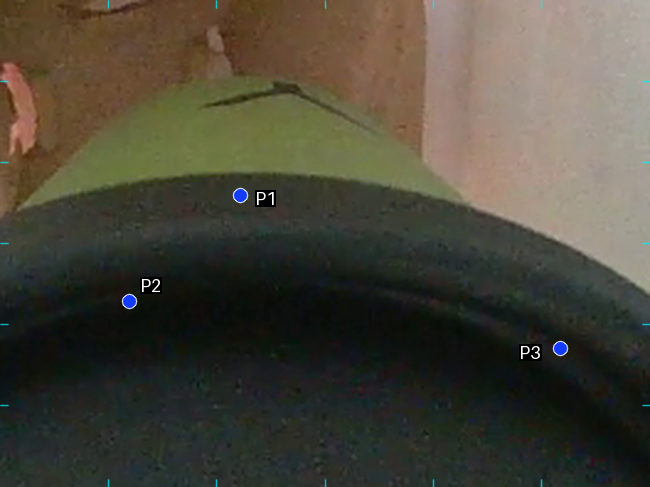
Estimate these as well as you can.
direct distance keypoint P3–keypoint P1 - 1 inch.
